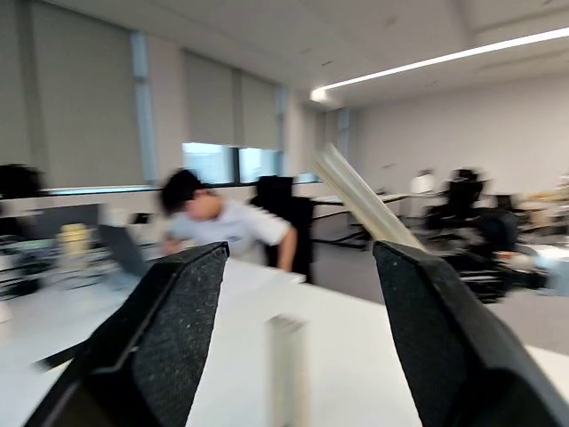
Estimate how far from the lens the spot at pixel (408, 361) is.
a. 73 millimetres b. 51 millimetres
a.
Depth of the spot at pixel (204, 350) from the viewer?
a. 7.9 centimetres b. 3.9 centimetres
a.
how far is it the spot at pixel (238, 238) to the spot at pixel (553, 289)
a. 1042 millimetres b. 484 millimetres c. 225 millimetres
a.
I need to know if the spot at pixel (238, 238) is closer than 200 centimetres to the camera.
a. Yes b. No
a.
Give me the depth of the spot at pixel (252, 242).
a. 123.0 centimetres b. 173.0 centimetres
a.
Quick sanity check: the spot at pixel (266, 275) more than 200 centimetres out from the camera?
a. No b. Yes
a.
